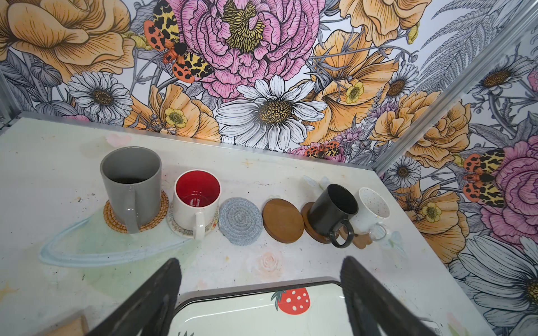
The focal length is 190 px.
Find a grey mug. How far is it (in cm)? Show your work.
Position in the image: (131, 165)
Endpoints: (124, 147), (147, 222)
Size in pixels = √((147 − 124)² + (222 − 147)²) = 78 px
Physical size ≈ 13.2 cm
Depth = focal length × physical size ÷ size in pixels = 190 × 13.2 ÷ 78 = 32.2 cm
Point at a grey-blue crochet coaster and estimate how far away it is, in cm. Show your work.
Position in the image: (239, 217)
Endpoints: (223, 204), (257, 238)
Size in pixels = √((257 − 223)² + (238 − 204)²) = 48 px
Physical size ≈ 10.5 cm
Depth = focal length × physical size ÷ size in pixels = 190 × 10.5 ÷ 48 = 41.6 cm
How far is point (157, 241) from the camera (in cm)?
34.7
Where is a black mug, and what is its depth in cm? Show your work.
Position in the image: (335, 207)
Endpoints: (323, 235), (353, 195)
Size in pixels = √((353 − 323)² + (235 − 195)²) = 50 px
Physical size ≈ 11.6 cm
Depth = focal length × physical size ÷ size in pixels = 190 × 11.6 ÷ 50 = 44.1 cm
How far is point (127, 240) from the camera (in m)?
0.331
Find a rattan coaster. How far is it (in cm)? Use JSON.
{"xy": [113, 223], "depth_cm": 33.8}
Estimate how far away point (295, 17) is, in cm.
43.1
